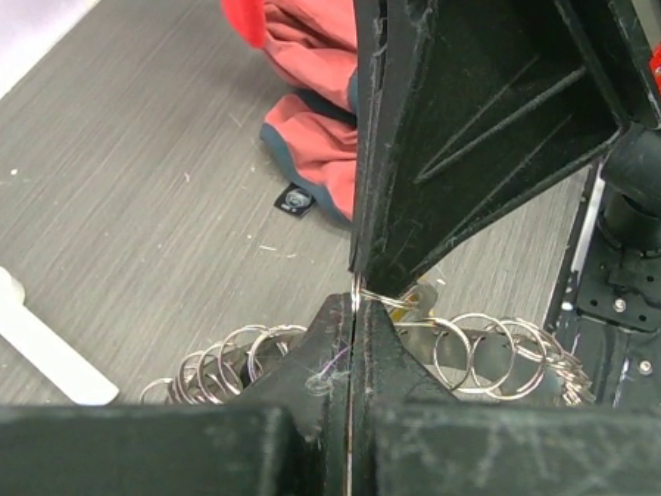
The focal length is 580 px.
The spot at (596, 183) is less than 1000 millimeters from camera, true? Yep
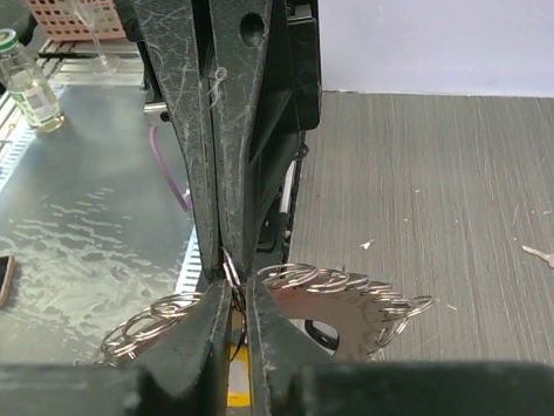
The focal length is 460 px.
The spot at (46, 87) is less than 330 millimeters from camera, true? Nope
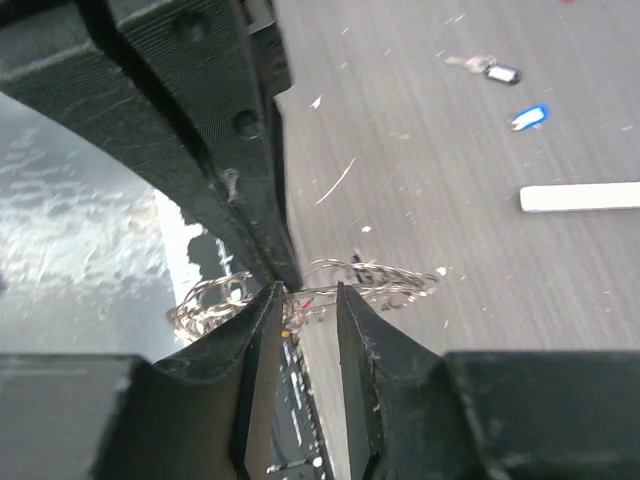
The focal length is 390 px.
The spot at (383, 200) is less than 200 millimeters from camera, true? Nope
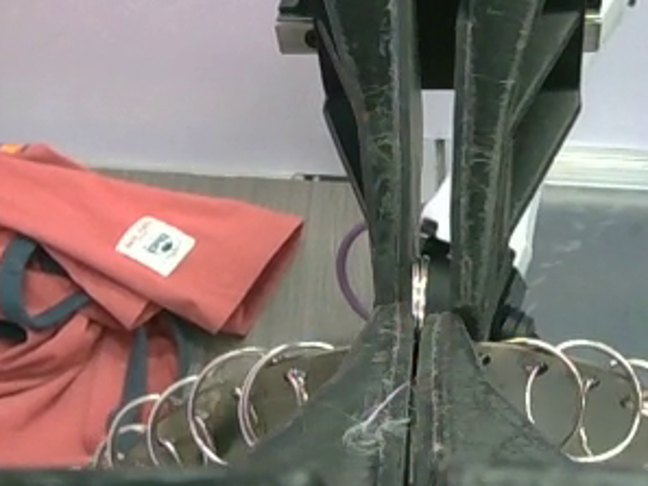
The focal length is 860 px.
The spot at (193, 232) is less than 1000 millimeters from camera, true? Yep
